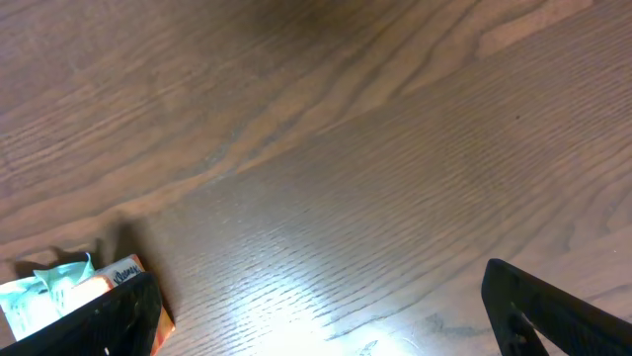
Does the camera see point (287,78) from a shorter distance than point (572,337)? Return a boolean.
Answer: false
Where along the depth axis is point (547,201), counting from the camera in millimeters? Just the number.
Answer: 267
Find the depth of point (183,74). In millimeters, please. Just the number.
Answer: 261
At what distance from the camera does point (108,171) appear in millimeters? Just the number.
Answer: 266
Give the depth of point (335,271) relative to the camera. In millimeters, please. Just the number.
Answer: 272
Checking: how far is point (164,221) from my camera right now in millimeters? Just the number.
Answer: 269
